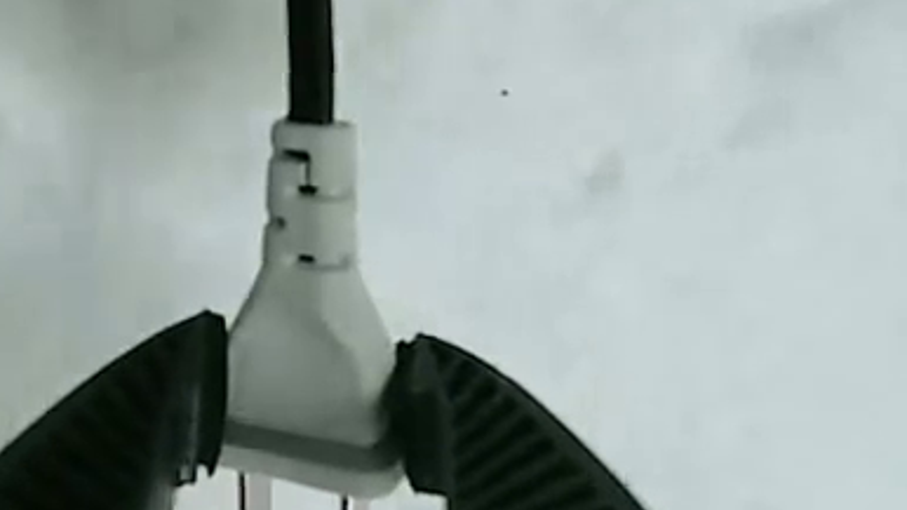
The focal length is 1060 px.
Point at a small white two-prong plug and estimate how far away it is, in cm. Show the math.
Location: (311, 346)
Endpoints: (231, 357), (393, 357)
Span in the image = 393 - 231 = 162 px
True span ≈ 1.9 cm
Depth = focal length * true span / span in the image = 1060 * 1.9 / 162 = 12.4 cm
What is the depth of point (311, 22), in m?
0.117
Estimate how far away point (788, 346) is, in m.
0.176
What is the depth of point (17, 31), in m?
0.157
